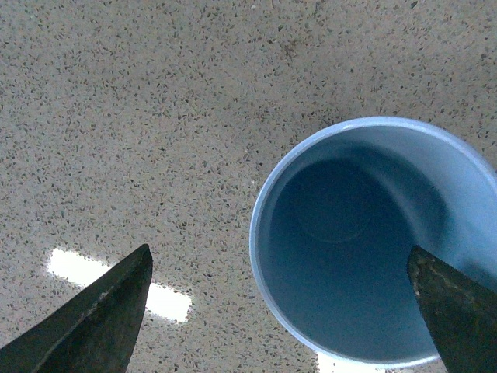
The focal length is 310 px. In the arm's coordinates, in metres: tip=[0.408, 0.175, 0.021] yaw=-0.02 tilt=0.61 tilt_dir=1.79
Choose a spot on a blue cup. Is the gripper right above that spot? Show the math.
Blue cup: pixel (375, 186)
Spot straight below the gripper: (275, 256)
Gap right in the picture ≈ 0.054 m
Gap up in the picture ≈ 0.031 m
Picture right, in the arm's axes = (cos(yaw), sin(yaw)) = (cos(-0.02), sin(-0.02)) = (1.000, -0.020)
Picture up, in the arm's axes = (-sin(yaw), cos(yaw)) = (0.020, 1.000)
Move = gap right × picture right + gap up × picture up = 0.054 × (1.000, -0.020) + 0.031 × (0.020, 1.000) = (0.055, 0.030) m
New position = tip + move = (0.408, 0.175) + (0.055, 0.030) = (0.463, 0.205) m
Distance to move = √(0.055² + 0.030²) = 0.063 m
Lined up (within 0.02 m)? 0.063 ≥ 0.02, so no
